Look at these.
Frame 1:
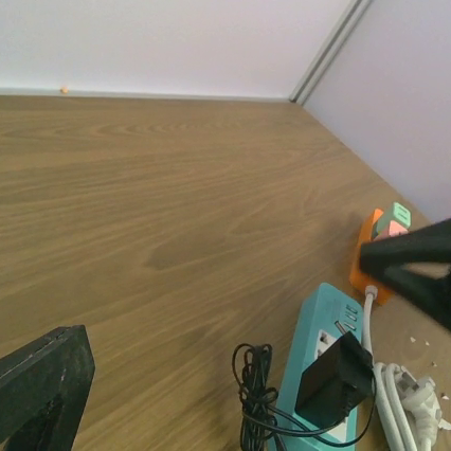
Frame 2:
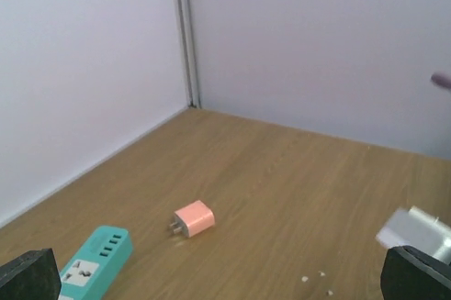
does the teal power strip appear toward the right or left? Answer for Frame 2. left
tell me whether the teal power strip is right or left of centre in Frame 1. right
